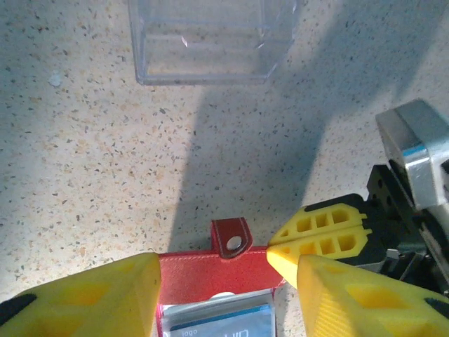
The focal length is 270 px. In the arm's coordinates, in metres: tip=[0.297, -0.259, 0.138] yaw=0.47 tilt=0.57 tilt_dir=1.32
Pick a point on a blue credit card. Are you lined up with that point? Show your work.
Blue credit card: at (221, 319)
Where the gripper would land: (166, 204)
Offset right in the image ≈ 0.039 m
Offset up in the image ≈ -0.091 m
Image right, in the arm's axes = (cos(yaw), sin(yaw)) = (cos(0.47), sin(0.47)) = (0.892, 0.453)
Image up, in the arm's axes = (-sin(yaw), cos(yaw)) = (-0.453, 0.892)
Move = offset right × image right + offset up × image up = 0.039 × (0.892, 0.453) + (-0.091) × (-0.453, 0.892) = (0.076, -0.064) m
Target = tip + move = (0.297, -0.259) + (0.076, -0.064) = (0.373, -0.323) m
Length of the move = √(0.076² + (-0.064)²) = 0.099 m
Lined up (within 0.02 m)? 0.099 ≥ 0.02, so no
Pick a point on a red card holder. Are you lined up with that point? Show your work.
Red card holder: at (199, 278)
Where the gripper would land: (166, 204)
Offset right in the image ≈ 0.015 m
Offset up in the image ≈ -0.043 m
Image right, in the arm's axes = (cos(yaw), sin(yaw)) = (cos(0.47), sin(0.47)) = (0.892, 0.453)
Image up, in the arm's axes = (-sin(yaw), cos(yaw)) = (-0.453, 0.892)
Move = offset right × image right + offset up × image up = 0.015 × (0.892, 0.453) + (-0.043) × (-0.453, 0.892) = (0.033, -0.032) m
Target = tip + move = (0.297, -0.259) + (0.033, -0.032) = (0.330, -0.291) m
Length of the move = √(0.033² + (-0.032)²) = 0.046 m
Lined up (within 0.02 m)? 0.046 ≥ 0.02, so no
